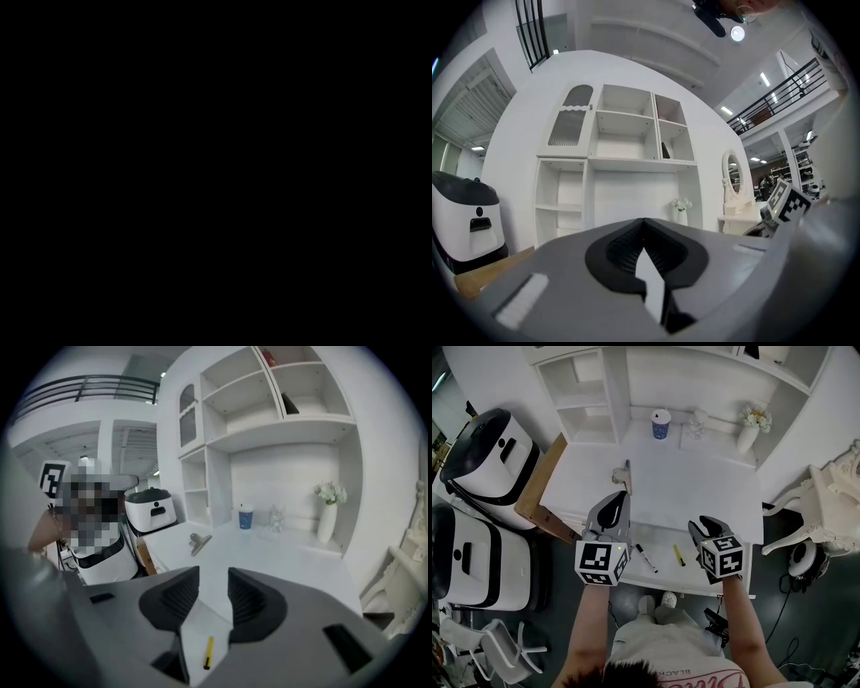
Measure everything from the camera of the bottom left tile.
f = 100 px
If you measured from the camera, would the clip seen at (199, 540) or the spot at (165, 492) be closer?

the clip seen at (199, 540)

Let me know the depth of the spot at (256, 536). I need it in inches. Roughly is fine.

about 20 inches

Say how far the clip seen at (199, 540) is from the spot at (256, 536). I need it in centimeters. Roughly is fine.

about 29 centimeters

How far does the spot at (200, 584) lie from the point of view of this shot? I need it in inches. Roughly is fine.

about 10 inches

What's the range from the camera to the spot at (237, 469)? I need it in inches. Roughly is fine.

about 26 inches

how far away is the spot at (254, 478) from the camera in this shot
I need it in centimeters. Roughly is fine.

about 62 centimeters

